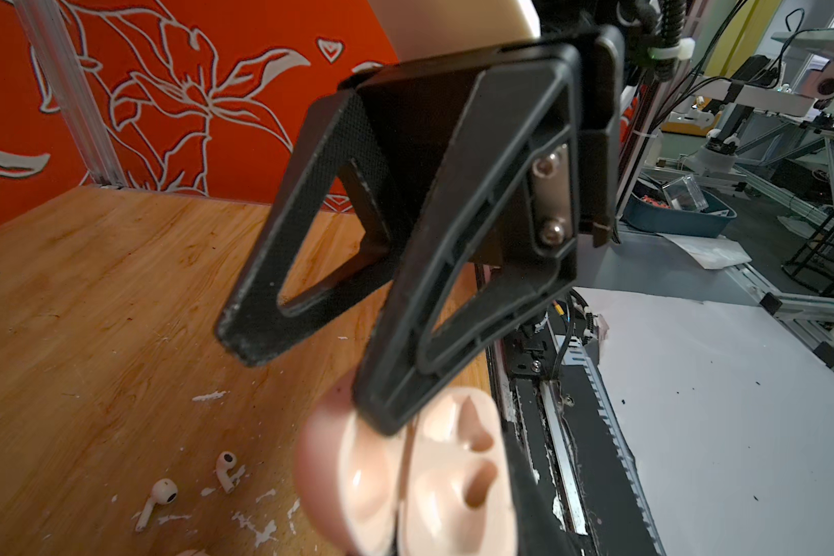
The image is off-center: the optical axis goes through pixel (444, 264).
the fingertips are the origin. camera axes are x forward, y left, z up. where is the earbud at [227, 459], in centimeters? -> [20.6, 19.8, -11.4]
